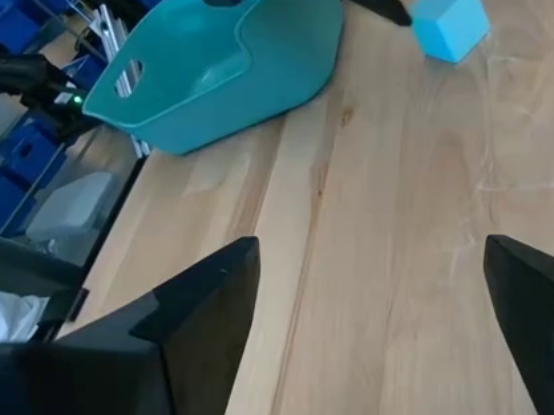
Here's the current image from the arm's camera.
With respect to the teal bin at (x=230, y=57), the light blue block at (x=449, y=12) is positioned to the right in the frame.
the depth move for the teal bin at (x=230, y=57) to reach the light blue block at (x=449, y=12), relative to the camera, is closer
